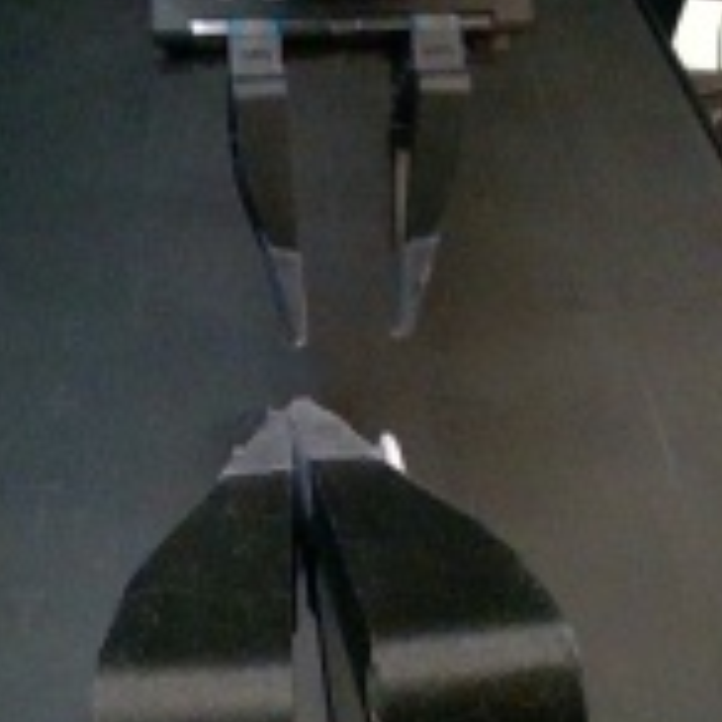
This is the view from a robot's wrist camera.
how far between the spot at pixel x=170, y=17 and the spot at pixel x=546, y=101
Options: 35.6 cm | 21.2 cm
35.6 cm
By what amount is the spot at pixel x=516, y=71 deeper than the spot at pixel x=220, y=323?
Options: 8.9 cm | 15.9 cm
15.9 cm
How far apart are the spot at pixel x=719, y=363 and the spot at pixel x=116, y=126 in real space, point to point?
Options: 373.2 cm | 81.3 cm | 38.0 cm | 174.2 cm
38.0 cm
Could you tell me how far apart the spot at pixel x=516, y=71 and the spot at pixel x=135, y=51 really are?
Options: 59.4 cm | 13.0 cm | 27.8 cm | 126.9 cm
27.8 cm
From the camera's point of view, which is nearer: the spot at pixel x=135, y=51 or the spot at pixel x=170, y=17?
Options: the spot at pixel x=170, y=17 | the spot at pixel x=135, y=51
the spot at pixel x=170, y=17
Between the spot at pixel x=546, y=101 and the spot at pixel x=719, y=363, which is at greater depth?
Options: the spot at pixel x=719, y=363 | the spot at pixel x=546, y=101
the spot at pixel x=546, y=101
